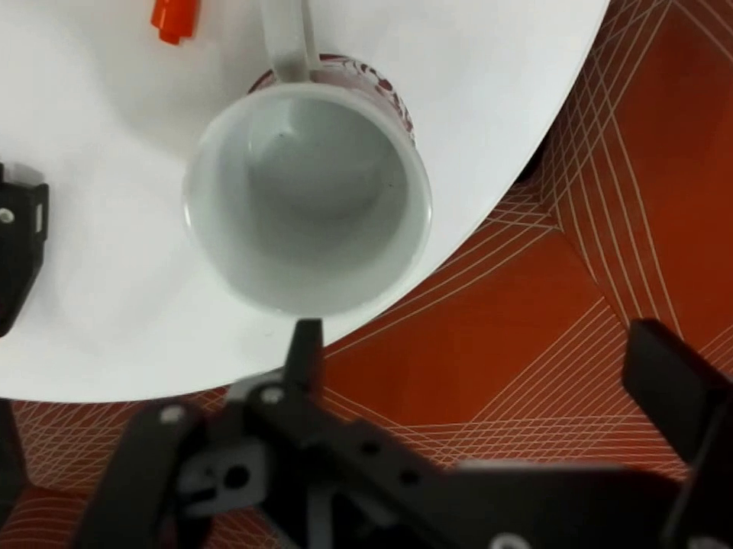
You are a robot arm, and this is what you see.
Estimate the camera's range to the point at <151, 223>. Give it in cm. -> approximately 30.7 centimeters
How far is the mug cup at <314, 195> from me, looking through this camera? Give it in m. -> approximately 0.299 meters
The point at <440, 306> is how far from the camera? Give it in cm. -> approximately 67.2 centimeters
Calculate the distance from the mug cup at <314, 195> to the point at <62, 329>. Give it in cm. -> approximately 17.9 centimeters
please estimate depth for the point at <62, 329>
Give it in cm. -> approximately 34.0 centimeters
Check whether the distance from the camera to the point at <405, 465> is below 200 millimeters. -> yes
